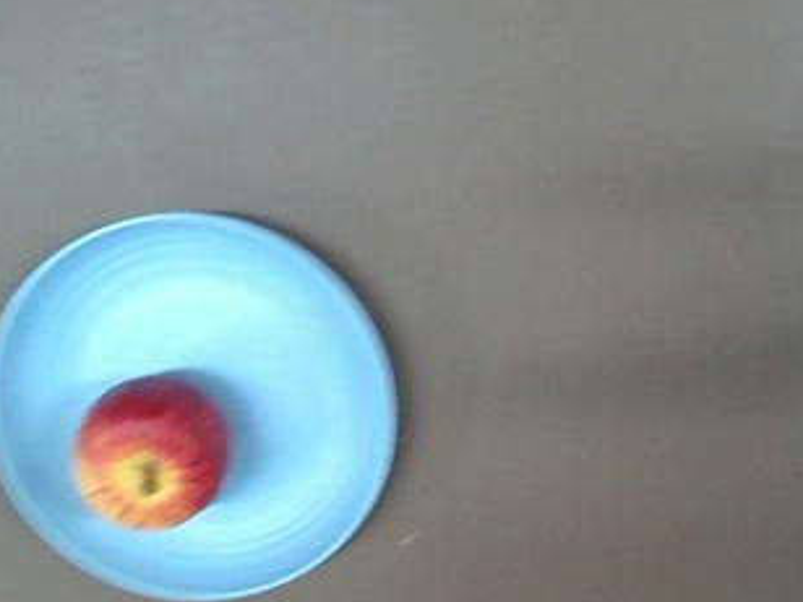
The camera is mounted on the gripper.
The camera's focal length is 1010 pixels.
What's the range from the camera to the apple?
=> 18.1 inches.
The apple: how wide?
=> 2.6 inches.
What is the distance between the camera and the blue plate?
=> 20.0 inches.
